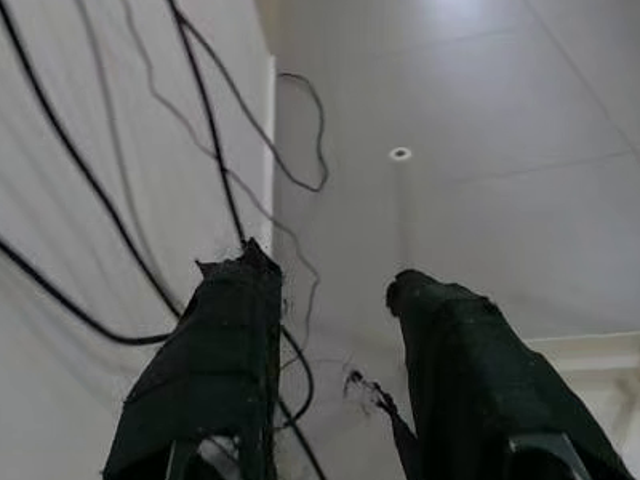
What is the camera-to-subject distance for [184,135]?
2.365 feet

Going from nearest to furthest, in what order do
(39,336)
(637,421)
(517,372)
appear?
(517,372) → (39,336) → (637,421)

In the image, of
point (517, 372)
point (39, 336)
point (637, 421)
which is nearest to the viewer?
point (517, 372)

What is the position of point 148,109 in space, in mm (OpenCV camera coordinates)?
(-162, -122, 608)

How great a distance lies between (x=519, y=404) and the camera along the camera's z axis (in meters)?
0.07

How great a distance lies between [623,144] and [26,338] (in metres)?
1.09

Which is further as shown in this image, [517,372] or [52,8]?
[52,8]

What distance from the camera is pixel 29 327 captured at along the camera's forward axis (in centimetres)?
35.5

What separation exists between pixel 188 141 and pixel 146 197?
0.585ft

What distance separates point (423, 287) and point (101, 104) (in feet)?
1.49

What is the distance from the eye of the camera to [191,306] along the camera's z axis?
0.09 meters

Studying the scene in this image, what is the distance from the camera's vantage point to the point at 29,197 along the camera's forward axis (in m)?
0.37

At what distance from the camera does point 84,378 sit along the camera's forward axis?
0.41 metres

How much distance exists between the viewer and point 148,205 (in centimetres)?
56.6

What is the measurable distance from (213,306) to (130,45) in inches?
21.94

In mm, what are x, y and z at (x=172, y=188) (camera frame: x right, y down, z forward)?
(-147, -51, 645)

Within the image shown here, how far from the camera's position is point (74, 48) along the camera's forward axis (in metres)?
0.46

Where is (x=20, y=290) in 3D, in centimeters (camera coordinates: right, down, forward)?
(-16.2, 2.7, 35.1)

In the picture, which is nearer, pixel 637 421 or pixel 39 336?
pixel 39 336

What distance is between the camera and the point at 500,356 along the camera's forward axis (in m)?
0.08

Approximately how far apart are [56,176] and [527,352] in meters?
0.39

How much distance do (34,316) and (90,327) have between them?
6.5cm
